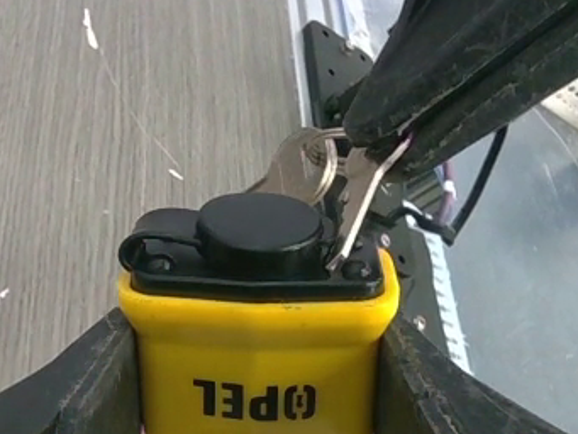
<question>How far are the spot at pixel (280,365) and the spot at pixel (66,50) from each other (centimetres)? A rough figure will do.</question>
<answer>Looks like 28 centimetres.</answer>
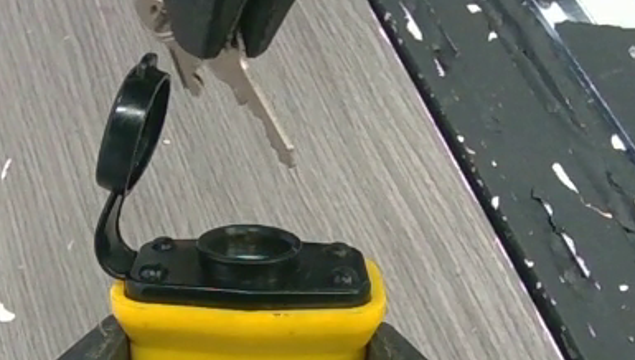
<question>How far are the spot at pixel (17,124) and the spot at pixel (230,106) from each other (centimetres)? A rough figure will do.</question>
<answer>Looks like 10 centimetres.</answer>
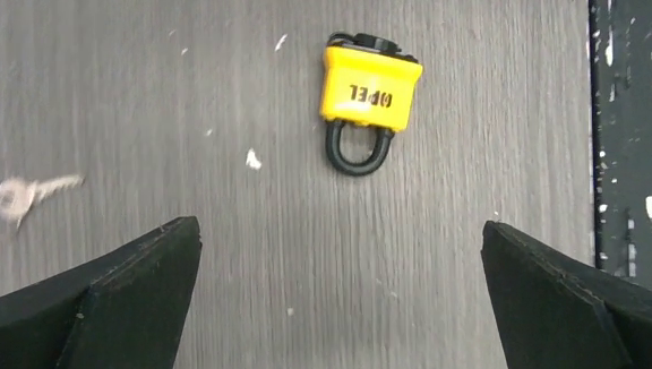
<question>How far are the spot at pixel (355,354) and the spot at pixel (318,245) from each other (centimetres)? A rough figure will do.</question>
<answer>Looks like 6 centimetres.</answer>
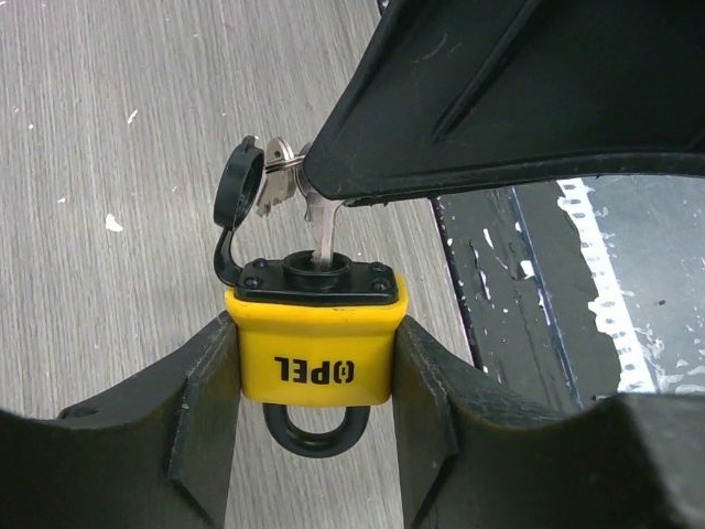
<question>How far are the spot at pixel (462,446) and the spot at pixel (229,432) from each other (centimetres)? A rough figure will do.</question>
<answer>Looks like 7 centimetres.</answer>
